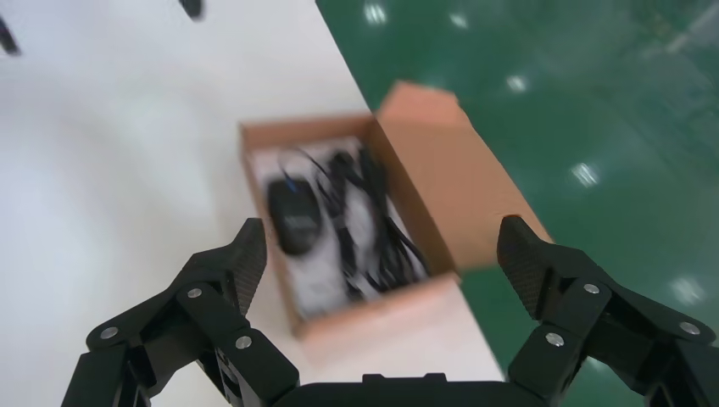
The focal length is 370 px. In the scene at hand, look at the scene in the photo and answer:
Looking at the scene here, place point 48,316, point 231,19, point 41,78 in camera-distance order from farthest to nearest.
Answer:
1. point 231,19
2. point 41,78
3. point 48,316

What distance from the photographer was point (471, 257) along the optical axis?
418 mm

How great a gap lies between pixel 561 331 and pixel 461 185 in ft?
1.349

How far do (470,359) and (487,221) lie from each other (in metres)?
0.164

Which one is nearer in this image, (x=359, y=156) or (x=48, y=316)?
(x=48, y=316)

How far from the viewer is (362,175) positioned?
1.596 ft

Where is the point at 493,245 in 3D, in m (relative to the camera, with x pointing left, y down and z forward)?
(-0.159, 0.045, 0.444)

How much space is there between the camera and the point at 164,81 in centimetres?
46.3

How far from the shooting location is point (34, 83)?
1.305 ft

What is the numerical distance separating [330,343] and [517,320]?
0.259m

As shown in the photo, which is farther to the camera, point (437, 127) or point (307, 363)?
point (437, 127)

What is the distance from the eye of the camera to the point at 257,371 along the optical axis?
7.4cm

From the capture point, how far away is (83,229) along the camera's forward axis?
0.339m

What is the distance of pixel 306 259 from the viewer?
0.399 meters

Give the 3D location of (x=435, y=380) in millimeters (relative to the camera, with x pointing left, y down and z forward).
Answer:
(-14, 33, 70)

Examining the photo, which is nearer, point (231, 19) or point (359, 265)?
point (359, 265)

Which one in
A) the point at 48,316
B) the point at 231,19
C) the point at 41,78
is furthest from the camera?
the point at 231,19

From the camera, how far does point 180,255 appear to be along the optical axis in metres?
0.358

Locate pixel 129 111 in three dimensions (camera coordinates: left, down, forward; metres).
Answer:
(0.268, -0.111, 0.422)

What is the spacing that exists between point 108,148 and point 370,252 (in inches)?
12.01

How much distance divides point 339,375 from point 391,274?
0.410 ft

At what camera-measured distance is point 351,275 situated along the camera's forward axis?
410mm

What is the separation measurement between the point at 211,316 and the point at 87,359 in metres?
0.025
